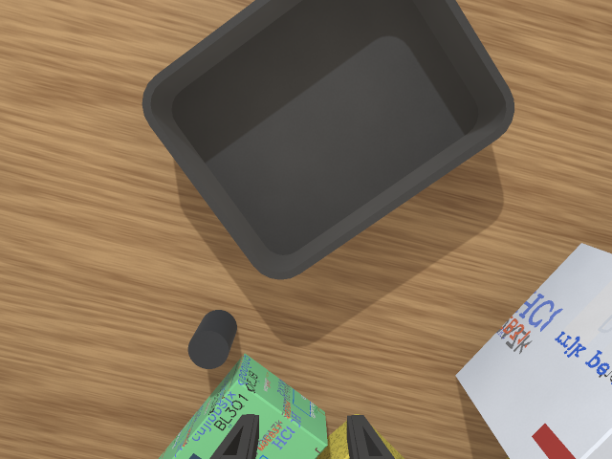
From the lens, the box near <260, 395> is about 22.2 cm away.
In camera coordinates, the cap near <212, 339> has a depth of 21.7 cm.
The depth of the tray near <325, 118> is 22.6 cm.
